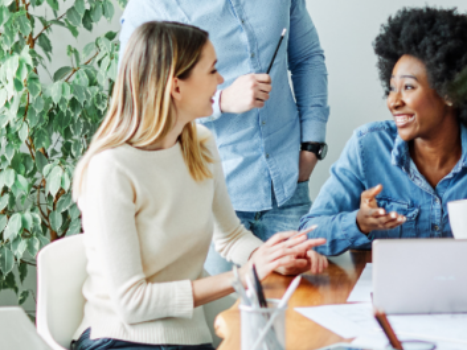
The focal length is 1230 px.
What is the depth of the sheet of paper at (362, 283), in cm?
262.4
